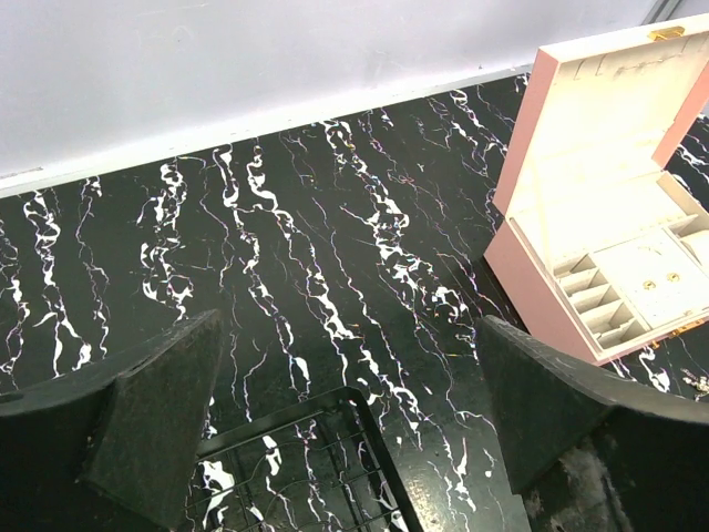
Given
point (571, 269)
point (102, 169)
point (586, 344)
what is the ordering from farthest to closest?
point (102, 169)
point (571, 269)
point (586, 344)

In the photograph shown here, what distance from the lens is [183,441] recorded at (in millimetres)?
114

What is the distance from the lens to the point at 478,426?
0.437 metres

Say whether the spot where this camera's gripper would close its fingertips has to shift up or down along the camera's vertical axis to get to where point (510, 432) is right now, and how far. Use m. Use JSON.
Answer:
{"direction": "down", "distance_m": 0.025}

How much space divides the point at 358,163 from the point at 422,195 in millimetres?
101

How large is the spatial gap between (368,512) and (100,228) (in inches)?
17.38

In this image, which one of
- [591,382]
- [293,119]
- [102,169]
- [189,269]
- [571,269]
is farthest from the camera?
[293,119]

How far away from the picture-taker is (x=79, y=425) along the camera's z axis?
7.1cm

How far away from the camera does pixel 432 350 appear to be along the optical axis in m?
0.474

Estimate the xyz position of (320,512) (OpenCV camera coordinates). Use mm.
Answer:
(-32, 220, 389)

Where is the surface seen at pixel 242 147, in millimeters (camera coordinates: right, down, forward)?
(-159, -171, 602)

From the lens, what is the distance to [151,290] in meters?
0.485

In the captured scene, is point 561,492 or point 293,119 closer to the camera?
point 561,492

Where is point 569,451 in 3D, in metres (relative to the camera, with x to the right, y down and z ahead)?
(0.043, 0.036, 0.085)

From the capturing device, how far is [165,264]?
50.4 cm

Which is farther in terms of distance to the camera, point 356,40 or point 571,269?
point 356,40

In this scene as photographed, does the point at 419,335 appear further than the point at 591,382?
Yes

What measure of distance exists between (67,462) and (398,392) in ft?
1.319

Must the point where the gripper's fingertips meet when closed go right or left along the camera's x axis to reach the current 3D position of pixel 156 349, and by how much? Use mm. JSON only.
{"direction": "left", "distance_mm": 47}

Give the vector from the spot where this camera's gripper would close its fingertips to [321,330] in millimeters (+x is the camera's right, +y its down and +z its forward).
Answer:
(-36, 48, 327)

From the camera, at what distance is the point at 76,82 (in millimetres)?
485

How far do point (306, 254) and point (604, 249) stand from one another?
0.334 meters

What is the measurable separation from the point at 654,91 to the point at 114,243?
62.1 centimetres

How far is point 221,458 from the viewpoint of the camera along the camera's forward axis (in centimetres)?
40.4

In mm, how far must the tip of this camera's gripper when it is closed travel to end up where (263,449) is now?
316

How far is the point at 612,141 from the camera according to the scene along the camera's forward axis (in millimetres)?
477

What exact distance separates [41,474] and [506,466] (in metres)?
0.108
